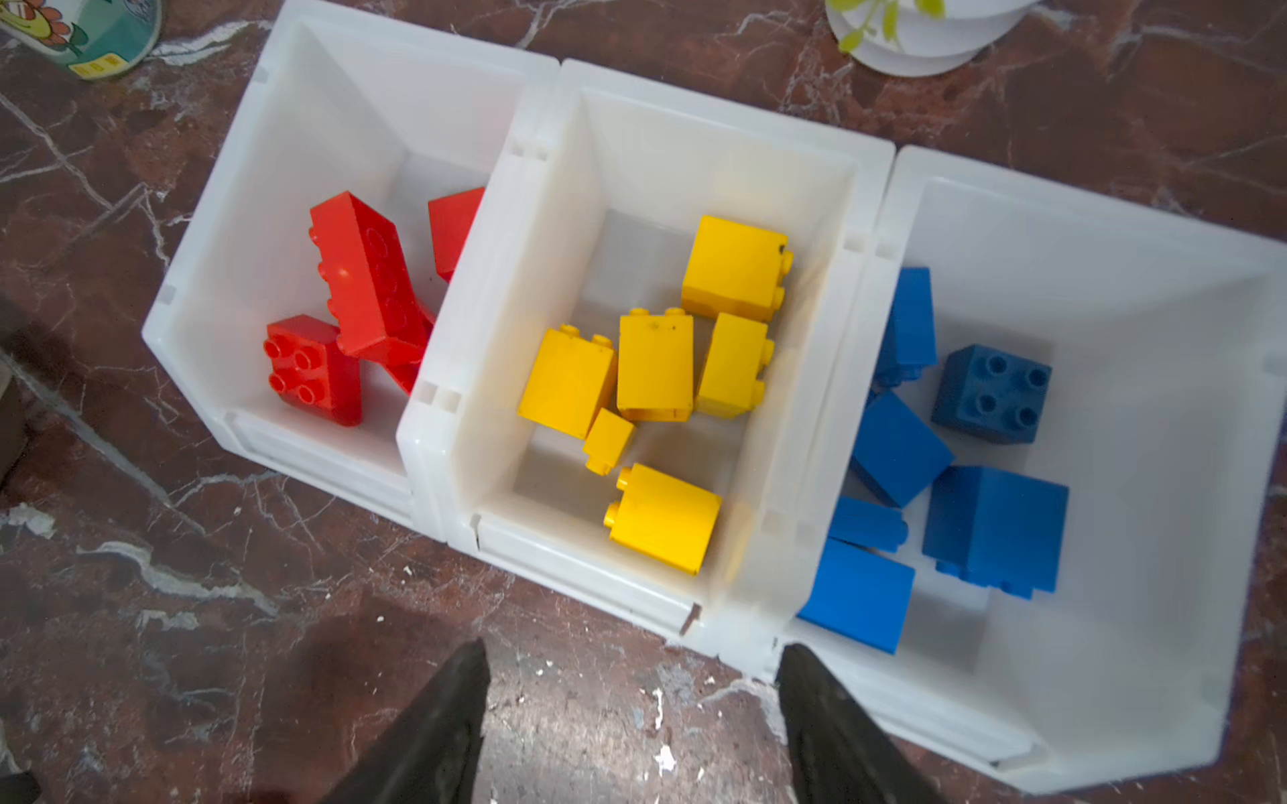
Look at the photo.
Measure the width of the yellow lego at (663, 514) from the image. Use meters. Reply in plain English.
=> Measured across, the yellow lego at (663, 514) comes to 0.039m.
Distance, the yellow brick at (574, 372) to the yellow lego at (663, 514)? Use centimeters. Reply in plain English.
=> The yellow brick at (574, 372) and the yellow lego at (663, 514) sit about 6.8cm from each other.
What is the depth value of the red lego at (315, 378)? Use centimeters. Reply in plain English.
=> The red lego at (315, 378) lies at roughly 21.1cm from the camera.
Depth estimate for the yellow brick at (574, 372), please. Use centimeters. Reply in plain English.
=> Seen from the camera, the yellow brick at (574, 372) lies at a depth of 19.7cm.
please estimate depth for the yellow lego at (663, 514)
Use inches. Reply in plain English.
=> Along the camera's viewing axis, the yellow lego at (663, 514) is 7.3in out.
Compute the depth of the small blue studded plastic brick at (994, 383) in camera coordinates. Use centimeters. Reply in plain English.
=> Relative to the camera, the small blue studded plastic brick at (994, 383) sits at a depth of 19.2cm.
